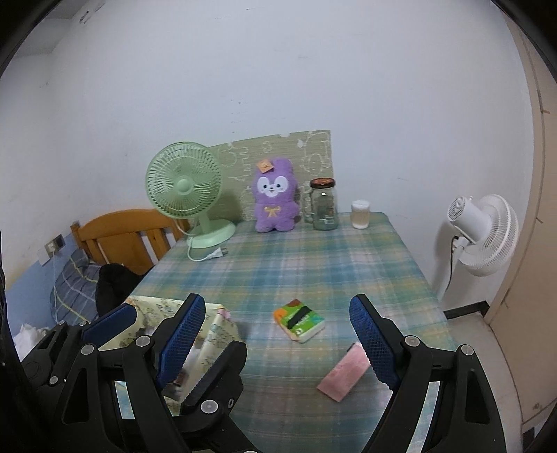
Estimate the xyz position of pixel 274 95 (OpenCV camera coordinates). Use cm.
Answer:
(-0.7, -43.4, 54.1)

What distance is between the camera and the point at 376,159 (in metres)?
0.595

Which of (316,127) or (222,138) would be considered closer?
(316,127)

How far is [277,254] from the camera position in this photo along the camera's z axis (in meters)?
0.540

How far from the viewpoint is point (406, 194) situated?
0.629 m

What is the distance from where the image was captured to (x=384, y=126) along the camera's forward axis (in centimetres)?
53.8

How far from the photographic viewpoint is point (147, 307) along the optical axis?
303 mm

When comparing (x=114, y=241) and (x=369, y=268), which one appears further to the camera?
(x=114, y=241)

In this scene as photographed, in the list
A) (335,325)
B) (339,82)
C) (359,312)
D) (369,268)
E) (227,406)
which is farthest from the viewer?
(339,82)

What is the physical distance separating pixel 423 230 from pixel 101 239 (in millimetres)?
1551

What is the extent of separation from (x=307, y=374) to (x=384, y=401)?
0.380 feet

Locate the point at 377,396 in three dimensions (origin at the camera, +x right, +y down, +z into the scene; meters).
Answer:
(0.130, 0.202, 0.200)

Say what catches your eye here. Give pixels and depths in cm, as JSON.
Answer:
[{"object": "patterned fabric basket", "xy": [216, 324], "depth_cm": 24.2}, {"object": "plaid tablecloth", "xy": [313, 265], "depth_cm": 47.5}, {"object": "purple plush", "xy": [275, 199], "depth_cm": 60.5}]

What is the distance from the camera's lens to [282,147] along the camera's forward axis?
2.048ft

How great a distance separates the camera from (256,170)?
0.637 meters

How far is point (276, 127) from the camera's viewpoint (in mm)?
593

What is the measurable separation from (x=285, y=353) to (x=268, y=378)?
0.049m

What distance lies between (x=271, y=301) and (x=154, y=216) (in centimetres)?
64.7
